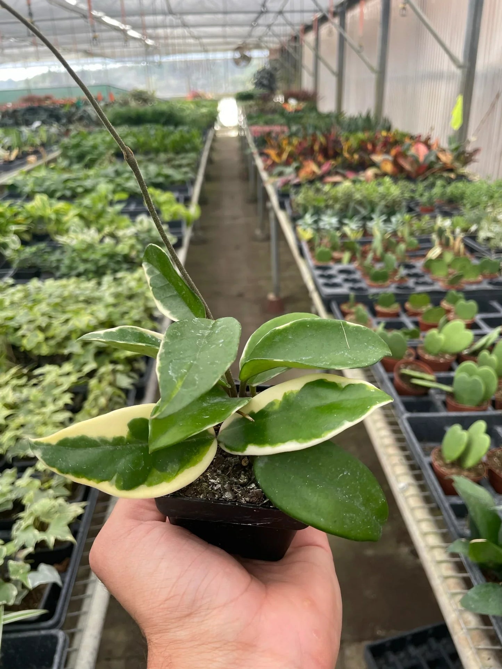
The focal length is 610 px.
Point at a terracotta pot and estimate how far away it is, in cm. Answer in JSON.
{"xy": [449, 472], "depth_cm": 72.3}
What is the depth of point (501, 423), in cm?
83.4
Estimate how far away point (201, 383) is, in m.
0.382
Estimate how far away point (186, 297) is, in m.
0.509
